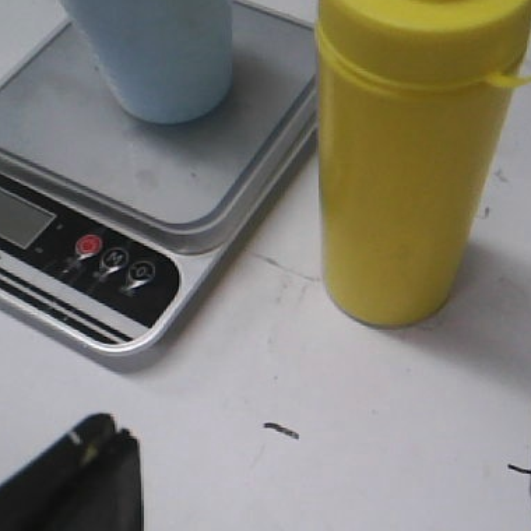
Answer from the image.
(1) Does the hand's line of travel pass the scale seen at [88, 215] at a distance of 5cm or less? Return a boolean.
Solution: False
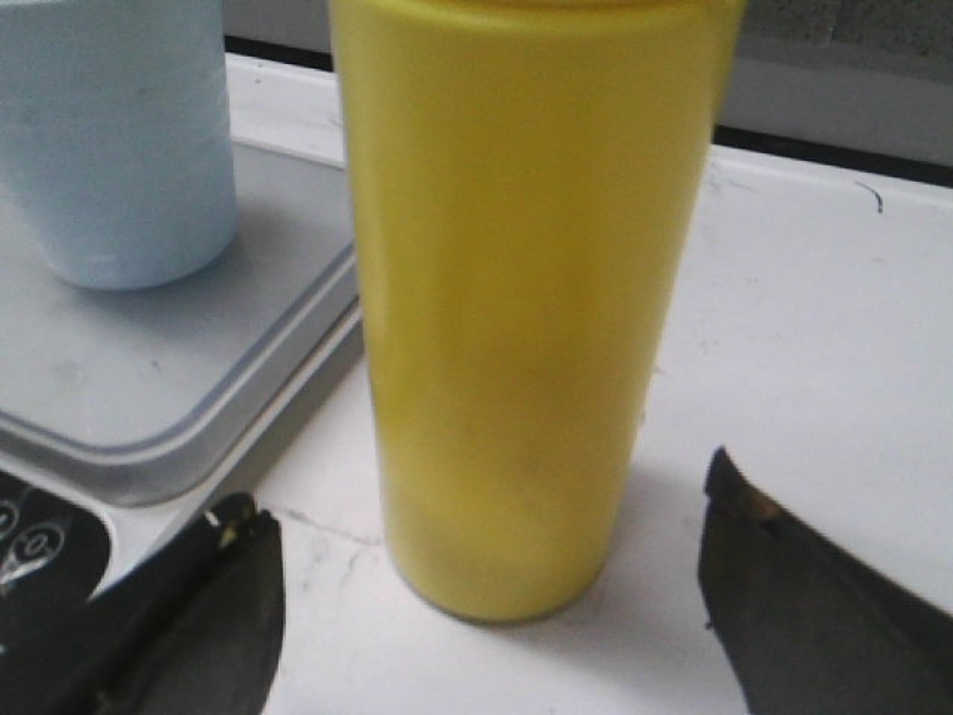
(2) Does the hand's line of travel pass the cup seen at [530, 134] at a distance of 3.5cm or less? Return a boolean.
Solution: False
